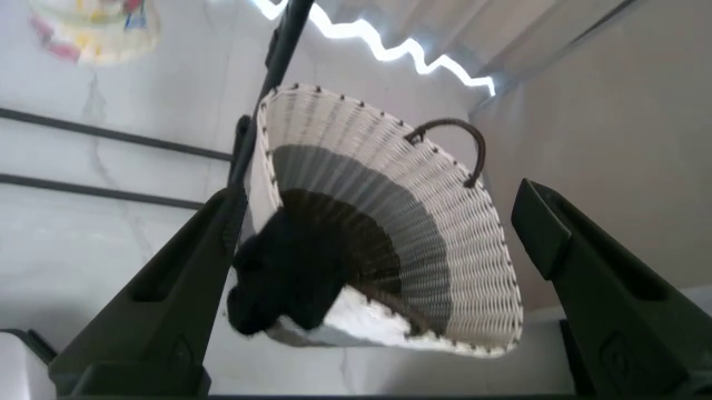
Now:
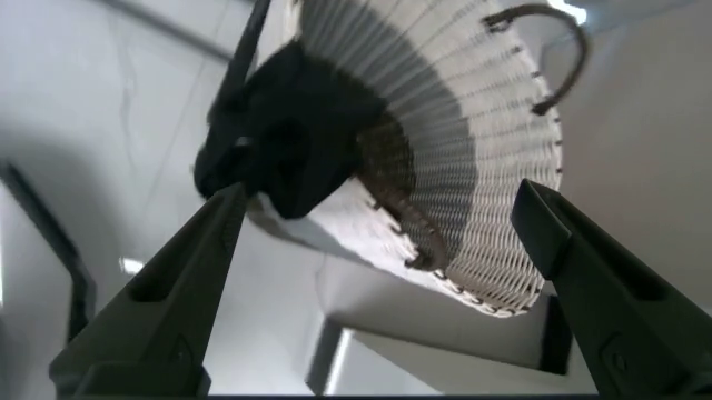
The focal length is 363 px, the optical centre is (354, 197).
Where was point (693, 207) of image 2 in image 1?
[631, 209]
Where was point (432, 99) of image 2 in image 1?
[390, 194]
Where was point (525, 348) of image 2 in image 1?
[557, 379]
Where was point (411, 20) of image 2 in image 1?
[353, 149]
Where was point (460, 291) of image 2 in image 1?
[454, 344]
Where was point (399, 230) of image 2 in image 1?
[391, 313]
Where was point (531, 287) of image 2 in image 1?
[514, 322]
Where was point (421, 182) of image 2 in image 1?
[404, 260]
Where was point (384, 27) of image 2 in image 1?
[337, 156]
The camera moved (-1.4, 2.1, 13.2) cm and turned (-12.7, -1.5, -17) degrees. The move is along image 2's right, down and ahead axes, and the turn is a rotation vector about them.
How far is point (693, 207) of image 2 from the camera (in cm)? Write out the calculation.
Match in image 1: (631, 209)
Lens distortion: small
With the camera's turn undone = (631, 209) rotated by (12.7, 1.5, 17) degrees = (640, 212)
Shift in x = 640 − 693 = -53 px
Pixels from centre = 640 − 354 = 286 px
Depth = (focal length × move right − pixels from centre × move ahead) / shift = (363 × (-1.4) − 286 × 13.2) / (-53) = (-508.2 − 3775.2) / (-53) = -4283.4 / (-53) = 80.8 cm
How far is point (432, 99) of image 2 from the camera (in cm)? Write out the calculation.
Match in image 1: (390, 194)
Lens distortion: small
With the camera's turn undone = (390, 194) rotated by (12.7, 1.5, 17) degrees = (412, 126)
Shift in y = 126 − 99 = 27 px
Pixels from centre = 126 − 197 = -71 px
Depth = (focal length × move down − pixels from centre × move ahead) / shift = (363 × 2.1 − (-71) × 13.2) / 27 = (762.3 − (-937.2)) / 27 = 1699.5 / 27 = 62.9 cm
